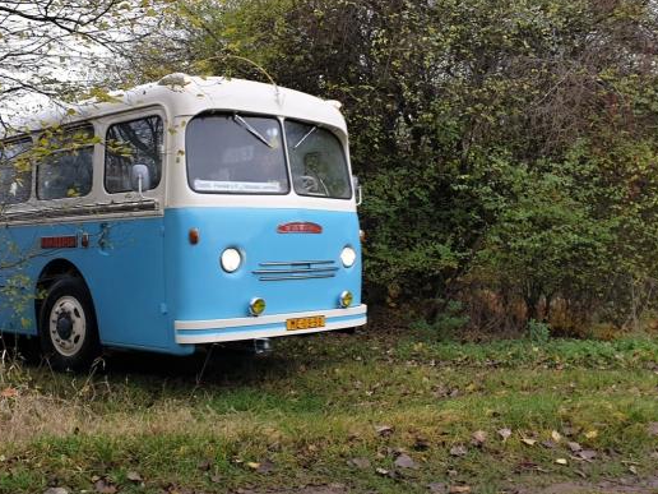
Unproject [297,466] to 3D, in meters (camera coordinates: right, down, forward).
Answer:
(-0.19, 1.35, 4.93)

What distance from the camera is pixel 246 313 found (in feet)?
22.7

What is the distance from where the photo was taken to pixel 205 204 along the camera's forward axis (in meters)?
6.73

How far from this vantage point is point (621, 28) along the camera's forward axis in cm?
1132

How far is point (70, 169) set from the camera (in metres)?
7.93

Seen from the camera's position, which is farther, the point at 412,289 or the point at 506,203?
the point at 412,289

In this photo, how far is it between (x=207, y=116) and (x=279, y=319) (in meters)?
1.92

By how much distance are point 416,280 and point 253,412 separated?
6.02 metres

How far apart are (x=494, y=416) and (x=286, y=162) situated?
3.07 m

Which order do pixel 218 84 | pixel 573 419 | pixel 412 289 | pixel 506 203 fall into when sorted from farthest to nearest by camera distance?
pixel 412 289, pixel 506 203, pixel 218 84, pixel 573 419

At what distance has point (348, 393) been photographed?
7.48 meters

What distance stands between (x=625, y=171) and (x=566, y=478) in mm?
6555

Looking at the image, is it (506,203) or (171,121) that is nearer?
(171,121)

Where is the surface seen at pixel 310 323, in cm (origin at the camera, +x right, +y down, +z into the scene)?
(-17, 71, 738)

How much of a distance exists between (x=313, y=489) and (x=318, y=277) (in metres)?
3.13

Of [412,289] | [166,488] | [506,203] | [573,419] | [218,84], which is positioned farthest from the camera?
[412,289]

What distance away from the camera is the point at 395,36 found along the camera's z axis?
10799 mm

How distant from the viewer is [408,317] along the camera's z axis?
12.2 meters

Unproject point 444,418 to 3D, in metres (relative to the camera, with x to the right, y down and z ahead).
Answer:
(0.82, 1.22, 5.78)

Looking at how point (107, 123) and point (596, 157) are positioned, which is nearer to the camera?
point (107, 123)

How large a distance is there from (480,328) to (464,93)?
10.8 ft

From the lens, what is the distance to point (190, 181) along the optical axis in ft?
22.2

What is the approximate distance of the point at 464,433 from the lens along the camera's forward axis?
5.48 meters
